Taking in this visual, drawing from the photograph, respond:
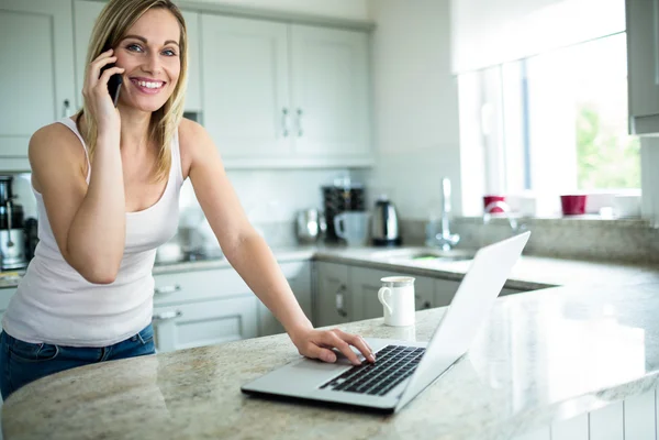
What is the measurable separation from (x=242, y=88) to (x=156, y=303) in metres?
1.16

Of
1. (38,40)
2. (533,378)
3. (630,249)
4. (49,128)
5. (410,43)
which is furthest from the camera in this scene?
(410,43)

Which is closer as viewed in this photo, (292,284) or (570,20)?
(570,20)

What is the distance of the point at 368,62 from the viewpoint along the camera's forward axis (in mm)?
3658

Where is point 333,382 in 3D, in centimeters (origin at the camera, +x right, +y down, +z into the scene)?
(1, 24, 93)

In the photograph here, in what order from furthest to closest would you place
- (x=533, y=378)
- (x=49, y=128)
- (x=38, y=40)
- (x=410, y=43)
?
(x=410, y=43), (x=38, y=40), (x=49, y=128), (x=533, y=378)

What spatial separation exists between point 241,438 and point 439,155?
2.64 meters

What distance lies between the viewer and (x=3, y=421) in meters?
0.85

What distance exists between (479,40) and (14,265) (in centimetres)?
230

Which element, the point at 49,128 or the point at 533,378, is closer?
the point at 533,378

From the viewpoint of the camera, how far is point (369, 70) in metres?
3.66

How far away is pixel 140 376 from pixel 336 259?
1.99 metres

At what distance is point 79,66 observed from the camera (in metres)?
2.85

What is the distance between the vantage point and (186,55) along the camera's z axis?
1.47 meters

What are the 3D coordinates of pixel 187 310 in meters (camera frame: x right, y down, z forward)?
(-0.62, 0.40, 2.80)

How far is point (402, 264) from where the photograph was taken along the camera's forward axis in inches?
101

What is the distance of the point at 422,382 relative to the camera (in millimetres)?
891

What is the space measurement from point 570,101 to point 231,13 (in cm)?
165

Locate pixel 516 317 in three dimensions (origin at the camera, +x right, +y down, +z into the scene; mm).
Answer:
(398, 207, 1363)

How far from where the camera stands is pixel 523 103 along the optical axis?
10.0 feet

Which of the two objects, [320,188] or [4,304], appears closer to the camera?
[4,304]

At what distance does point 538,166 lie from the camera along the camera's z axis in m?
2.98

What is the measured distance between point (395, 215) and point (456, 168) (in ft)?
1.39
